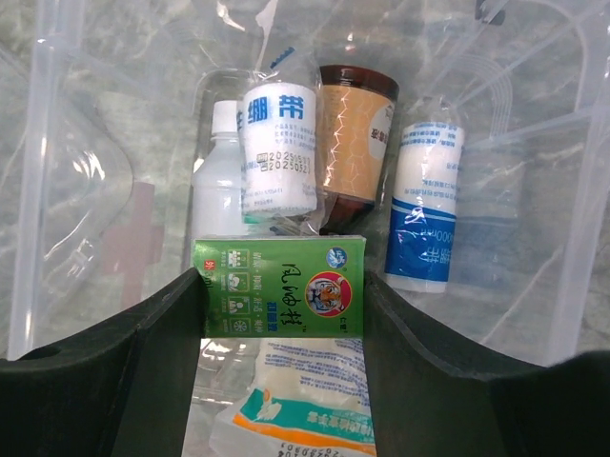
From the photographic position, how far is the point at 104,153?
0.791 ft

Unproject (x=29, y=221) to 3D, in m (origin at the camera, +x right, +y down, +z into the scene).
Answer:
(-0.083, -0.002, 0.122)

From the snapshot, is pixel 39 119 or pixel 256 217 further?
pixel 256 217

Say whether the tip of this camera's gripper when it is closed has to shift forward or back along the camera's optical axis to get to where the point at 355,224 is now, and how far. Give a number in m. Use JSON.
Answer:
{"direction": "forward", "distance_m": 0.062}

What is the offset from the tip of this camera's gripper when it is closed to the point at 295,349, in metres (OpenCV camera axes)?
(0.004, 0.039, 0.046)

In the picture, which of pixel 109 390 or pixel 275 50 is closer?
pixel 109 390

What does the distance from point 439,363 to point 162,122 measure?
0.217 metres

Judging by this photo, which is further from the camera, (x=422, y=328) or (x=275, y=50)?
(x=275, y=50)

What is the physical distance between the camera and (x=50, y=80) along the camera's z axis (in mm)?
119

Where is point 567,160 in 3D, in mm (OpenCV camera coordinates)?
(147, -38, 231)

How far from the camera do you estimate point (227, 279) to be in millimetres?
135

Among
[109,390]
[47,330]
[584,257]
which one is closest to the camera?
[109,390]

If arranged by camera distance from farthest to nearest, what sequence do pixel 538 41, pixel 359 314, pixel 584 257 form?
1. pixel 538 41
2. pixel 359 314
3. pixel 584 257

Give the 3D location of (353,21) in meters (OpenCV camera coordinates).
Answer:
(0.027, -0.116, 0.230)

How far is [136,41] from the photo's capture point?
23.6cm

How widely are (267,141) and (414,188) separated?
0.078 m

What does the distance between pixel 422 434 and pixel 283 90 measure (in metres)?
0.132

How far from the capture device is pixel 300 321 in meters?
0.135

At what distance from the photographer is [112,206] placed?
243 millimetres

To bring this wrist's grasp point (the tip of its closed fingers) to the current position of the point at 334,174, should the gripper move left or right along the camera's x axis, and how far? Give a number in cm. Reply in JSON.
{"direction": "right", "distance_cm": 2.1}

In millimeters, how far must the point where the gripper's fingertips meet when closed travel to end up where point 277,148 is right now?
53

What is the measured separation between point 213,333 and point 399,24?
0.194 meters

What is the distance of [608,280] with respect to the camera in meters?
0.234

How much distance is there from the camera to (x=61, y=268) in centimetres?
24.7

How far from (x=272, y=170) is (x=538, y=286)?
17.1 cm

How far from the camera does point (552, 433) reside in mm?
41

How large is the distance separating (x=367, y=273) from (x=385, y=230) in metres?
0.088
